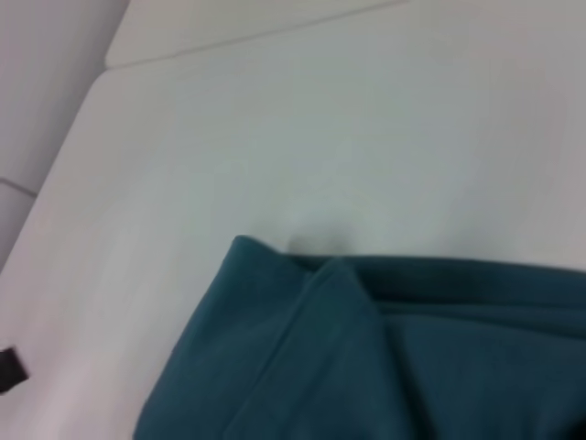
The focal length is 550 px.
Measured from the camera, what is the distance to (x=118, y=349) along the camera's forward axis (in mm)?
418

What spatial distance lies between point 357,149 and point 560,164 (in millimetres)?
121

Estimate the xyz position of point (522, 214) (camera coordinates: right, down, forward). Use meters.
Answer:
(0.103, -0.004, 0.257)

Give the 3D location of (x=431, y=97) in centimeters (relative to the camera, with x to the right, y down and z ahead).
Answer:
(7.7, -7.2, 32.2)

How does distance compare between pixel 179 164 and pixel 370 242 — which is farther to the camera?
pixel 179 164

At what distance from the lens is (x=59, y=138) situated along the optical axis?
688mm

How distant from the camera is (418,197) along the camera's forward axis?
297 mm

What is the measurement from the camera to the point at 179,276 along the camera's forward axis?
1.335 ft

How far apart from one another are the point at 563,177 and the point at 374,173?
0.345 feet

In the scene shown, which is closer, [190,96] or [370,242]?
[370,242]

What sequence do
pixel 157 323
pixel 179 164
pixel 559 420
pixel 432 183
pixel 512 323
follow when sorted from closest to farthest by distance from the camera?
pixel 559 420 → pixel 512 323 → pixel 432 183 → pixel 157 323 → pixel 179 164

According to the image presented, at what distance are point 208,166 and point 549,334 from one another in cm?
29.5

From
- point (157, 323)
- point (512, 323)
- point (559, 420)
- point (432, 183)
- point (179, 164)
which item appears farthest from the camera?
point (179, 164)

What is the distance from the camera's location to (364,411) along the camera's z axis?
0.228 meters

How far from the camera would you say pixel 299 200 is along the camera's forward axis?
35.7 cm

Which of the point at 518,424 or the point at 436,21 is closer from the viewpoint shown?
the point at 518,424

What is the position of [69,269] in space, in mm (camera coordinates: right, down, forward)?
(-213, 44, 520)

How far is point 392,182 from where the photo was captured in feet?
1.028

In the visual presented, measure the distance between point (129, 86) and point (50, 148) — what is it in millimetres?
157

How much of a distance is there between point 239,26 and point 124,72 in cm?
18.5

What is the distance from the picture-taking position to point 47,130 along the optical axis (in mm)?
679

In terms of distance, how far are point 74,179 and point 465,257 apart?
0.463 m

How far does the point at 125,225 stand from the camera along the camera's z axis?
0.487 metres
